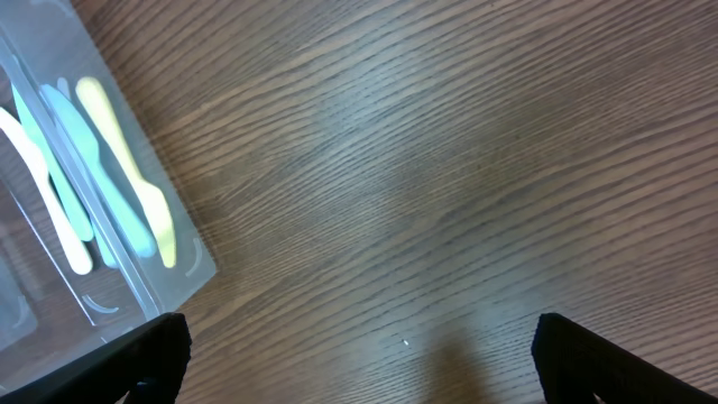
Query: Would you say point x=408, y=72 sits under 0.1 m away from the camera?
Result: no
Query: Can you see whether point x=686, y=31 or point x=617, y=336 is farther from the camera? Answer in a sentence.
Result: Between point x=617, y=336 and point x=686, y=31, the one that lies farther from the camera is point x=617, y=336.
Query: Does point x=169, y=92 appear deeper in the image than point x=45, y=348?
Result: no
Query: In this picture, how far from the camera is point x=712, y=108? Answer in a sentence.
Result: The distance between the camera and point x=712, y=108 comes out to 0.243 m.
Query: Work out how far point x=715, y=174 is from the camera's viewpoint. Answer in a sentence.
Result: The estimated depth of point x=715, y=174 from the camera is 0.250 m.
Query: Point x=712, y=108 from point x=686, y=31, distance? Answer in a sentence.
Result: Measured point to point, point x=712, y=108 and point x=686, y=31 are 0.054 m apart.
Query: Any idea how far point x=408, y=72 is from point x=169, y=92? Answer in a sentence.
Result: The segment joining point x=408, y=72 and point x=169, y=92 has a length of 0.200 m.
